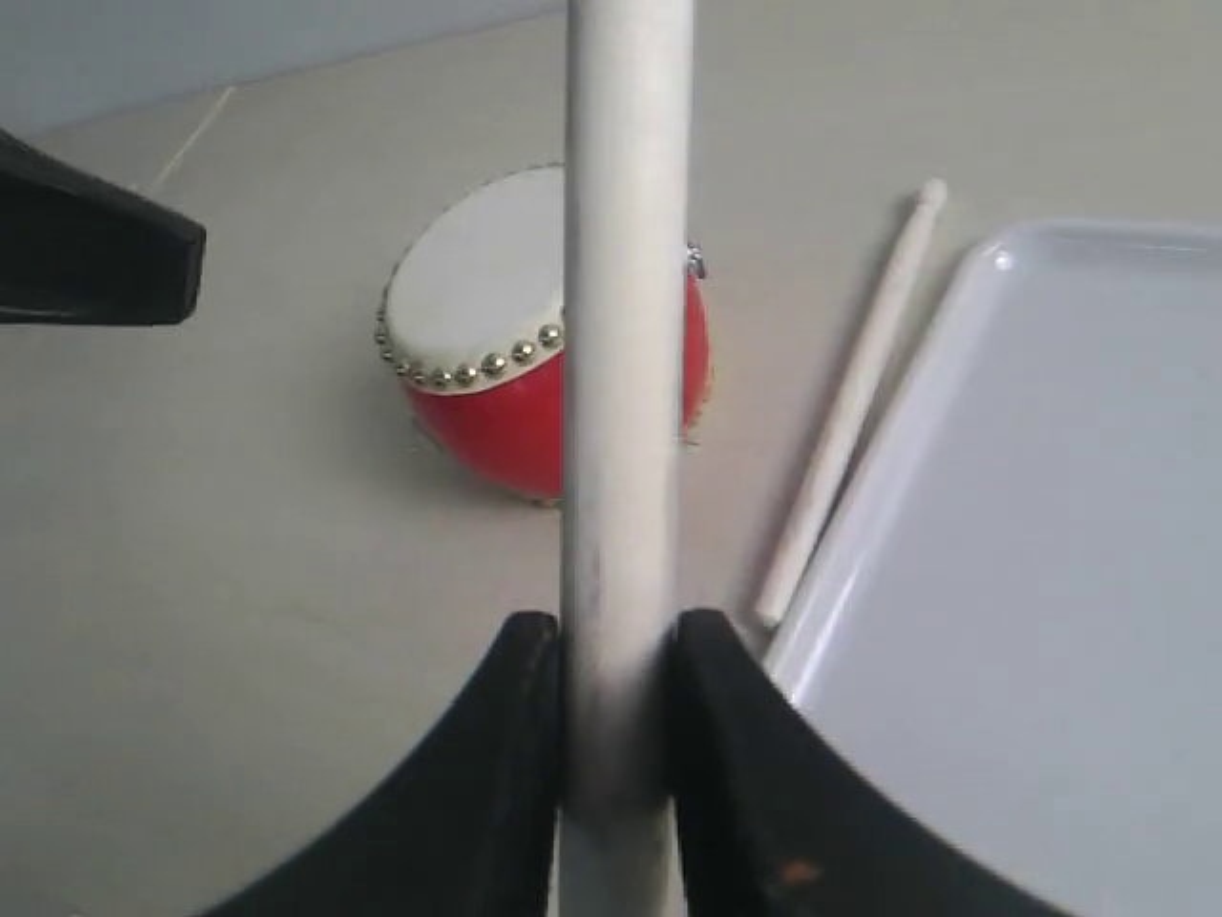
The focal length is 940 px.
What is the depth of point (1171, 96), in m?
0.406
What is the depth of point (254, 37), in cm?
90.2
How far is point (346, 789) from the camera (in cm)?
39.4
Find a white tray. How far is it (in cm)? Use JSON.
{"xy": [999, 640], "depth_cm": 30.6}
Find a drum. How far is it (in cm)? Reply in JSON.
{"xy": [468, 333], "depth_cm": 34.9}
